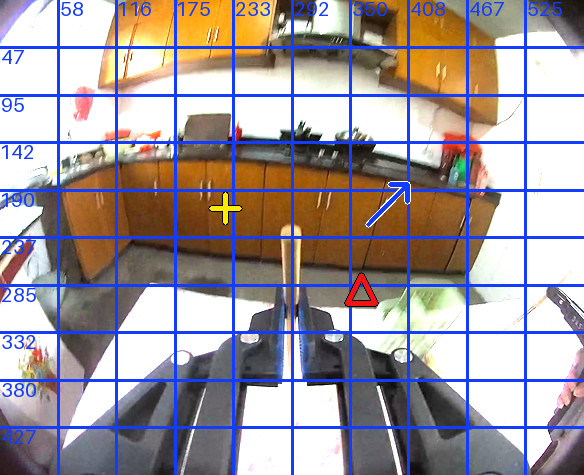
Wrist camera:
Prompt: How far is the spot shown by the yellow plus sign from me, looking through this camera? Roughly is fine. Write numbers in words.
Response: One hundred thirty-nine centimetres

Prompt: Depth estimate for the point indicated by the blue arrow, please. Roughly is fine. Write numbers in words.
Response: One hundred twenty-eight centimetres

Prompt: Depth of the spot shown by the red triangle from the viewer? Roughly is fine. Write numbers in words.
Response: One hundred forty-two centimetres

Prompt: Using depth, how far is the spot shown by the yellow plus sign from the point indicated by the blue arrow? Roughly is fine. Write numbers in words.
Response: One hundred eighteen centimetres

